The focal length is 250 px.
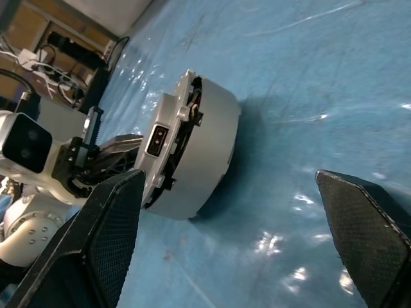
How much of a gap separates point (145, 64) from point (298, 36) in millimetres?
377

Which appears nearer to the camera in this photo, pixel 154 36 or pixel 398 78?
pixel 398 78

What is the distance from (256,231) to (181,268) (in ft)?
0.20

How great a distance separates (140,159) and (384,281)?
0.381ft

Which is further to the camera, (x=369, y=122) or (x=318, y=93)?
(x=318, y=93)

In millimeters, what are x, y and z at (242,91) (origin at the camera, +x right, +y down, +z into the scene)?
(30, -46, 181)

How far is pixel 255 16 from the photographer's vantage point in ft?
0.69

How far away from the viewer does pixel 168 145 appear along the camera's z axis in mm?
121

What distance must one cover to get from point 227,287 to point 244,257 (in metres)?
0.02

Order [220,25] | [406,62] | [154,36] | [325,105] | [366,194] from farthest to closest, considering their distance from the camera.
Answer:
[154,36] > [220,25] > [325,105] > [406,62] > [366,194]

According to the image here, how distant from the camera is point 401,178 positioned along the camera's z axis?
86 millimetres

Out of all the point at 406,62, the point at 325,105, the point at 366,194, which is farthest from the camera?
the point at 325,105

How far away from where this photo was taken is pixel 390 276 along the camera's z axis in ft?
0.20

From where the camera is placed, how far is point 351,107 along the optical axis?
11.0 cm

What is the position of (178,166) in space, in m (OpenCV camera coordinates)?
(-0.011, 0.006, 0.124)

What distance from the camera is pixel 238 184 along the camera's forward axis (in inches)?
5.82

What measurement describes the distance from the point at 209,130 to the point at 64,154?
0.16m

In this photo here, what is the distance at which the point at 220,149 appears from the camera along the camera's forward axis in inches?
5.02

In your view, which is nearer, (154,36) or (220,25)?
(220,25)

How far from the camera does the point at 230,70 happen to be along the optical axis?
0.680ft

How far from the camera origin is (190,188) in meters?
0.14

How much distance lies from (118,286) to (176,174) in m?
0.06

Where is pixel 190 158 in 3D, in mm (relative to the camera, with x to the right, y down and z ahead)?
(-5, 2, 124)
